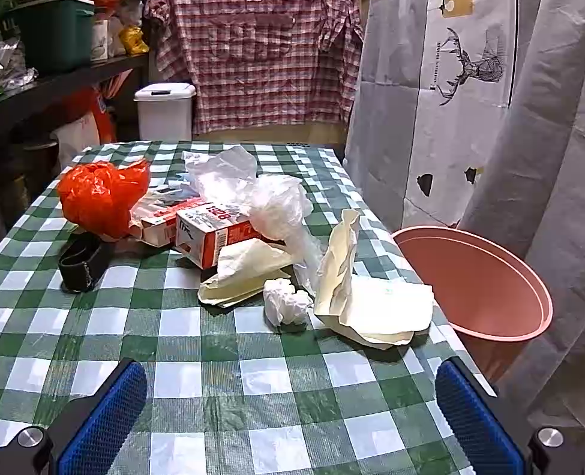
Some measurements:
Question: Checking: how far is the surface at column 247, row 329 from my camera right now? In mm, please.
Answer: 278mm.

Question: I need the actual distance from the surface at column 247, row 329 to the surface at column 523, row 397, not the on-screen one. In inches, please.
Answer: 20.4in.

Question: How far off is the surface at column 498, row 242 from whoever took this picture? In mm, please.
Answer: 583mm.

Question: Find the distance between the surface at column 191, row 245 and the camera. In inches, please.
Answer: 12.7in.

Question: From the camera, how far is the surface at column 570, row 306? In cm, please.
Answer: 42.8cm.

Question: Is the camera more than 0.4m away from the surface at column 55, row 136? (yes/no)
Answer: Yes.

